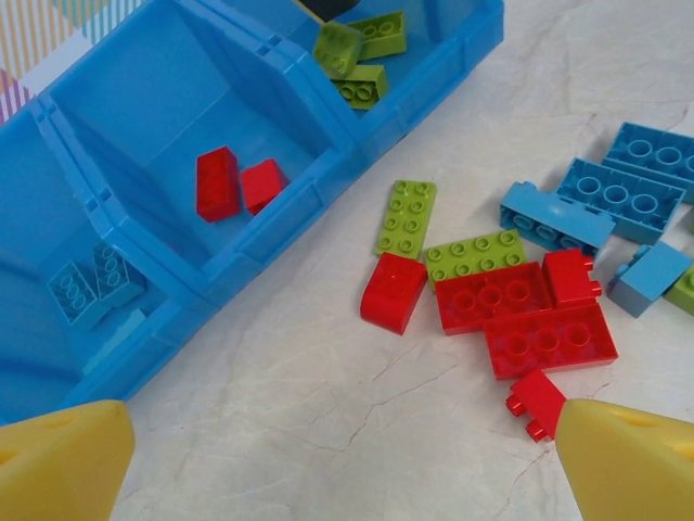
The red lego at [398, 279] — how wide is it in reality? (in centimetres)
Roughly 3 centimetres
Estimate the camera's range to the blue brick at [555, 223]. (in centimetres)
Roughly 25 centimetres
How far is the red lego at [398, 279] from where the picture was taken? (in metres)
Roughly 0.29 metres
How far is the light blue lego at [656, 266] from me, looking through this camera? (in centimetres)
Roughly 23 centimetres
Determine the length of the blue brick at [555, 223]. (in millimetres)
Roughly 63 millimetres
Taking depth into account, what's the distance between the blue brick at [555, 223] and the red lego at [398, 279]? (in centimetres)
Roughly 10 centimetres
